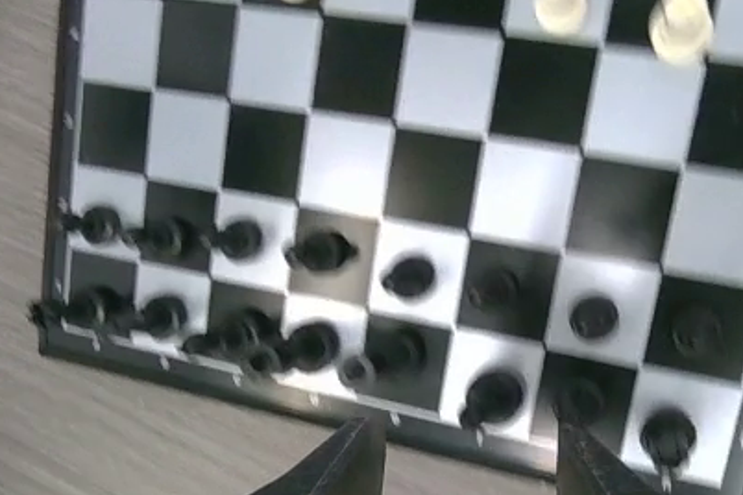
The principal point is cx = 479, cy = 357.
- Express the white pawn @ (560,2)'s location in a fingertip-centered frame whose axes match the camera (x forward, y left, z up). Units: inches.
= (2.7, -1.1, 4.9)
